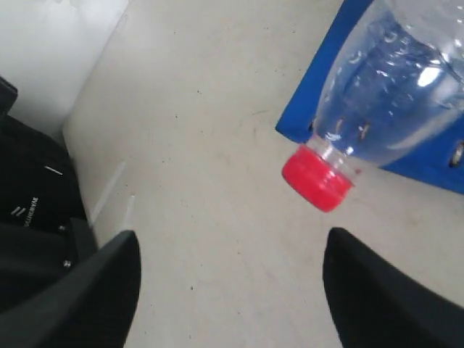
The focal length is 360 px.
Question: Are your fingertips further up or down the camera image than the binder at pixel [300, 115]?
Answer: In the camera image, the fingertips appear further down.

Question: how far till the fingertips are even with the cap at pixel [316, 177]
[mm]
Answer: Approx. 49mm.

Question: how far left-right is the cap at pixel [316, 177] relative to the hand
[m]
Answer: My estimate is 0.040m right.

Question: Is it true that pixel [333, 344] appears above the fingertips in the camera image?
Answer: No.

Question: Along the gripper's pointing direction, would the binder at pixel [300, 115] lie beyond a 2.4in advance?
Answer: Yes

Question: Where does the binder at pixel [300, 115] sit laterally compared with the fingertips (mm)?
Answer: From here, 52mm right.

